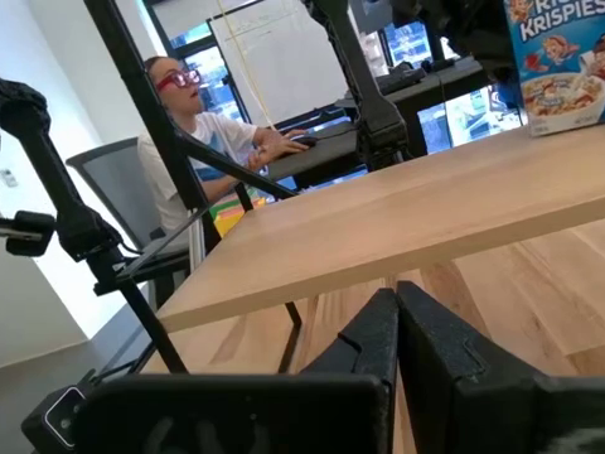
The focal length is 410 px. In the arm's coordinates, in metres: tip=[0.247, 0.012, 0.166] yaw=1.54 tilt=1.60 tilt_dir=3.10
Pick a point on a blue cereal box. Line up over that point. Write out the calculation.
Blue cereal box: at (571, 38)
Where the gripper would land: (432, 410)
Error right in the image ≈ 0.160 m
Error up in the image ≈ 0.215 m
Image right, in the arm's axes = (cos(yaw), sin(yaw)) = (cos(1.54), sin(1.54)) = (0.031, 1.000)
Image up, in the arm's axes = (-sin(yaw), cos(yaw)) = (-1.000, 0.031)
Move = error right · image right + error up · image up = 0.160 · (0.031, 1.000) + 0.215 · (-1.000, 0.031) = (-0.210, 0.167) m
Target = tip + move = (0.247, 0.012) + (-0.210, 0.167) = (0.037, 0.179) m
Distance to move = √((-0.210)² + 0.167²) = 0.268 m
Lined up to begin with (within 0.02 m)? 0.268 ≥ 0.02, so no
